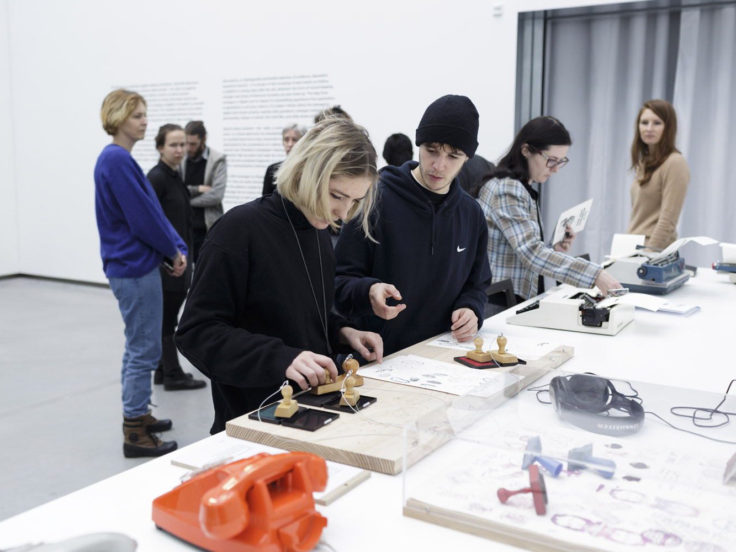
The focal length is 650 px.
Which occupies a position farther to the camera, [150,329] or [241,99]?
[241,99]

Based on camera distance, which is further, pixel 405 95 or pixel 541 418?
pixel 405 95

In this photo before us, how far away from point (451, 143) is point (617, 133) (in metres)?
3.20

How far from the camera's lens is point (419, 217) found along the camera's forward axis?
2.07 metres

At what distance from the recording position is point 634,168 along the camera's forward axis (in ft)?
13.4

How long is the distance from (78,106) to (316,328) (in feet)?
20.5

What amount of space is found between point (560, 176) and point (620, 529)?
424 centimetres

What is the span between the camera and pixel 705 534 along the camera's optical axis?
35.1 inches

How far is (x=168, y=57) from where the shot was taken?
20.4ft

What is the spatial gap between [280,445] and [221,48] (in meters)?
5.39

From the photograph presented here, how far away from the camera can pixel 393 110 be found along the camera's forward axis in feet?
16.8

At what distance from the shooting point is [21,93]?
7231mm

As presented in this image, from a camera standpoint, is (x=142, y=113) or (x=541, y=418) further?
(x=142, y=113)

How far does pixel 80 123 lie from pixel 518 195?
5.76 meters

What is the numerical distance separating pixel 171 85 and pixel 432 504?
19.7ft

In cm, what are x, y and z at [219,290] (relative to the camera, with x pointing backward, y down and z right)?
(-145, 3, -33)

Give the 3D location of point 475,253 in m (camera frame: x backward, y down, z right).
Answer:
(-2.19, -0.08, 0.36)

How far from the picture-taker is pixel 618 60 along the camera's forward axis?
460cm

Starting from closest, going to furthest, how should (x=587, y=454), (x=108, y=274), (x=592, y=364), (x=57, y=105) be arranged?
(x=587, y=454) < (x=592, y=364) < (x=108, y=274) < (x=57, y=105)

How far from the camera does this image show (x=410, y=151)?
368 centimetres

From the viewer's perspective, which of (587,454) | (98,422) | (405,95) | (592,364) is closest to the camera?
(587,454)

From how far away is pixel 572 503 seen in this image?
971mm

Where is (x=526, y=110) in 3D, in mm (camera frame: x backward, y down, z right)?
(-4658, -1177, 1124)
